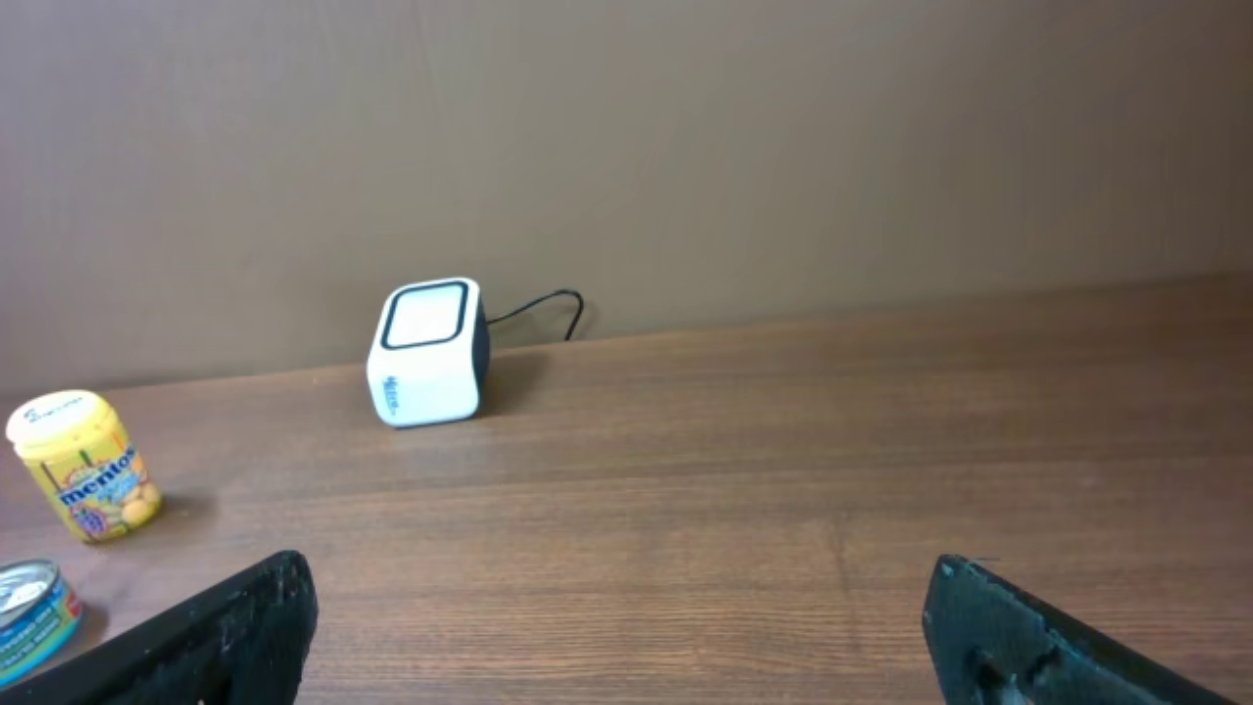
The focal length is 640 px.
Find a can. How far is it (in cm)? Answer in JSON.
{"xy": [67, 433], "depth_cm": 41.9}
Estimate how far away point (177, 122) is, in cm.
60.3
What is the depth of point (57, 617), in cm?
36.1
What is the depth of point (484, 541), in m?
0.395
